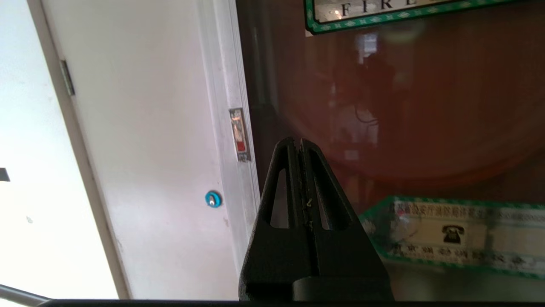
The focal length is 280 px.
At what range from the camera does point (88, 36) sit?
2.493 feet

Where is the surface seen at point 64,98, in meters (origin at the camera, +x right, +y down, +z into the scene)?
(-0.654, -0.172, 0.859)

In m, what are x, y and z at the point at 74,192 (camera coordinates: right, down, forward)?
(-0.688, 0.134, 0.949)

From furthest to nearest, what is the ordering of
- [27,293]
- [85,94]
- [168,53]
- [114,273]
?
[27,293] > [114,273] > [85,94] > [168,53]

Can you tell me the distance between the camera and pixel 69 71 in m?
0.828

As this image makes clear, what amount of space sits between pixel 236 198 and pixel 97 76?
628 millimetres

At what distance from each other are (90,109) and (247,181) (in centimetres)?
67.7

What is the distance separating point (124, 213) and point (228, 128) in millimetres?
702

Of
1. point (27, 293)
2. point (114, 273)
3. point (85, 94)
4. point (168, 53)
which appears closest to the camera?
point (168, 53)

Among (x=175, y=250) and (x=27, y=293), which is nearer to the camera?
(x=175, y=250)

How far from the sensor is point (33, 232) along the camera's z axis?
1.107 metres

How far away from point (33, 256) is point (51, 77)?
973 mm

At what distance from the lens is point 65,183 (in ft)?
3.122

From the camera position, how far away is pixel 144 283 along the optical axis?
100.8cm

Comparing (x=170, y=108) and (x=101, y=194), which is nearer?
(x=170, y=108)

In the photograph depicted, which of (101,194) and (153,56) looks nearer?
(153,56)

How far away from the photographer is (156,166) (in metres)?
0.816

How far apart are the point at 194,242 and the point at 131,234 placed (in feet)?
0.871

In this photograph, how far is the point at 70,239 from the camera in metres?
1.038

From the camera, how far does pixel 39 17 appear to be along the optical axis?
797 millimetres

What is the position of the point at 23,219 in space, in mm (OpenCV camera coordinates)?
(-1121, 293, 1228)

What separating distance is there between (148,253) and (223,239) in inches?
12.95

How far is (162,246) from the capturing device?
0.912m
